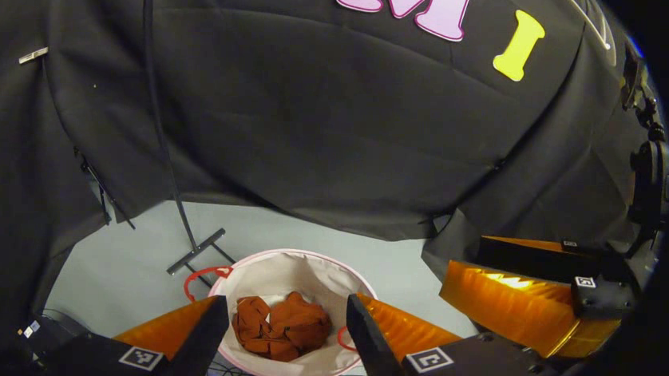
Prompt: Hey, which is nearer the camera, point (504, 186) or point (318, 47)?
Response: point (318, 47)

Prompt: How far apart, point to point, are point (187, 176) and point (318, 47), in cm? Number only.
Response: 76.3

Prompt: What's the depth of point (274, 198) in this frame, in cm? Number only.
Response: 101.6

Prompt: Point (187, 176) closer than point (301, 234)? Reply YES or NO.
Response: YES.

